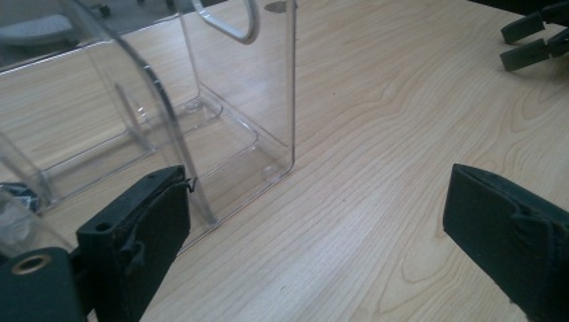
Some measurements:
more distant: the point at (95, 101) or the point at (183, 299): The point at (95, 101).
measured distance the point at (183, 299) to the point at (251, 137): 14.6 centimetres.
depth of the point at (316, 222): 21.2 centimetres.
